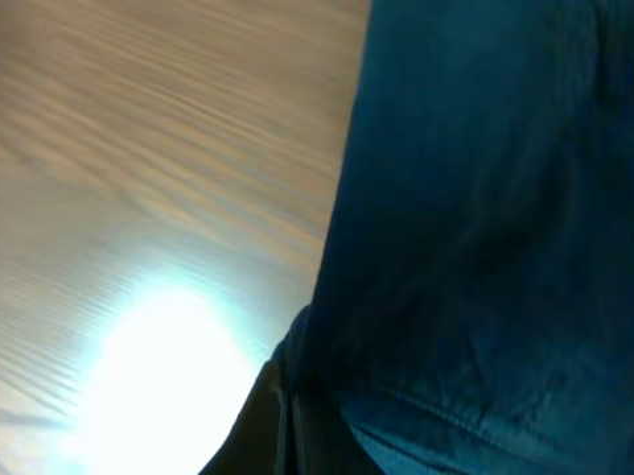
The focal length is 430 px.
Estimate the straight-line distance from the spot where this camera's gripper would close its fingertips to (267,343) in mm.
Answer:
234

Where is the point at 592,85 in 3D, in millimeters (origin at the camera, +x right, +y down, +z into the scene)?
(193, -107, 313)

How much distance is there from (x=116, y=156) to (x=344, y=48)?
18.5 cm

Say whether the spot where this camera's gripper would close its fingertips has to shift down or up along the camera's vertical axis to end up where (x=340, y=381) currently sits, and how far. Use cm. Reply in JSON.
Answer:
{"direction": "down", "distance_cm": 7.4}

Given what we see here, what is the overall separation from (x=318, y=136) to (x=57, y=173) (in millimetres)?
201

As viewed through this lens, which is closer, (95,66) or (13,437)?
(95,66)

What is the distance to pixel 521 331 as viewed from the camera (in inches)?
12.78

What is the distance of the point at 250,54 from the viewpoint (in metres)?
0.305

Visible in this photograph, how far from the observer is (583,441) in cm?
32.7

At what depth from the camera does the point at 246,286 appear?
0.319 metres

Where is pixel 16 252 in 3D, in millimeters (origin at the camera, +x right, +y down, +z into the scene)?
(-235, 12, 317)

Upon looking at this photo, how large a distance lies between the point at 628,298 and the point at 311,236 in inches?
9.07

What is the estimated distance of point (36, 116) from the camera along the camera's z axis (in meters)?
0.309

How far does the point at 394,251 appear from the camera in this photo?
1.056 feet

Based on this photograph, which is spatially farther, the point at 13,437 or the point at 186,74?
the point at 13,437

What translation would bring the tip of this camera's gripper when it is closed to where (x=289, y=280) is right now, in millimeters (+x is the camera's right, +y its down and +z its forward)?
(-13, -3, 224)

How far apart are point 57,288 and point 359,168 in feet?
0.822

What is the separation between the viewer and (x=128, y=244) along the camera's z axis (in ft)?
1.038

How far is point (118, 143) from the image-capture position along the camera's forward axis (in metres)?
0.310

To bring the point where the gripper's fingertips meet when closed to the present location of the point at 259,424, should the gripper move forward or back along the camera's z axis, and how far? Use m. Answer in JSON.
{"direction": "back", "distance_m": 0.028}

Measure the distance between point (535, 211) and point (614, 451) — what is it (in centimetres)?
18.4

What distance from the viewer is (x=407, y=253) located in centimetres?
32.2

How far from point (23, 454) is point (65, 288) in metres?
0.145

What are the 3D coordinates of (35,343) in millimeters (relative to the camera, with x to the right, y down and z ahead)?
(-224, 85, 323)
